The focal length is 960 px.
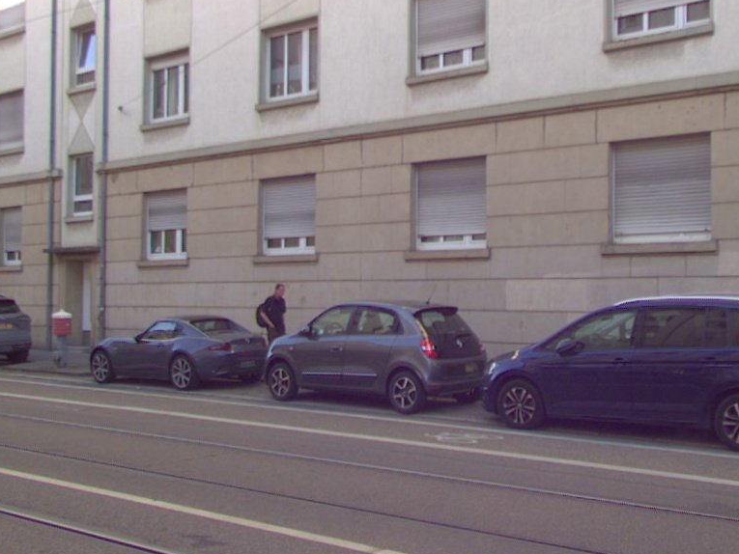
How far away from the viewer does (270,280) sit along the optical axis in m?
20.6

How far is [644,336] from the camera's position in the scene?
10921 millimetres

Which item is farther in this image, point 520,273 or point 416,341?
point 520,273

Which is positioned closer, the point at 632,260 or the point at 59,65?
the point at 632,260

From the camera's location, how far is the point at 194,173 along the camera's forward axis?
22275 mm

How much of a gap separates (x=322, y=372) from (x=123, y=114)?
1239 cm

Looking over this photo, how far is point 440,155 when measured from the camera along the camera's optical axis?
698 inches

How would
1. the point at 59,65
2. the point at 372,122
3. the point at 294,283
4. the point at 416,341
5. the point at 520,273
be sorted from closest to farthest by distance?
1. the point at 416,341
2. the point at 520,273
3. the point at 372,122
4. the point at 294,283
5. the point at 59,65

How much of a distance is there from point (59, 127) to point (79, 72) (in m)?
1.52

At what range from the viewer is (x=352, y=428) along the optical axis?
11792 mm

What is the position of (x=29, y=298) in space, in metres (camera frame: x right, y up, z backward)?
(-9.27, -0.56, -26.70)

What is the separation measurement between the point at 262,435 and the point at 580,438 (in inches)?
147

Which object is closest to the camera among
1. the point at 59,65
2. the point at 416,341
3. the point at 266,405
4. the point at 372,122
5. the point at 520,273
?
the point at 416,341

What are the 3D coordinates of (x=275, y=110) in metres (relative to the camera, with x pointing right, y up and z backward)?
(-1.98, 3.45, -20.56)

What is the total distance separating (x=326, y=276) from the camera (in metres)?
19.5

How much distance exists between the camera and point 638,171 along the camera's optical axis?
15.4m

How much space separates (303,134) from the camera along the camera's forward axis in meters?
20.1

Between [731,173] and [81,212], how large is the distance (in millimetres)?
18333

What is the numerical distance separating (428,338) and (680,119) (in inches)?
207

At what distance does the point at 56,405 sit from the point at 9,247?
1489cm

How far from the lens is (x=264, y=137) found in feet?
68.3

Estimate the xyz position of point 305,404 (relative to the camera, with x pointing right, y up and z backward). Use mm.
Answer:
(-959, -1894, -14709)

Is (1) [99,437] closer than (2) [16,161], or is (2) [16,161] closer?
(1) [99,437]
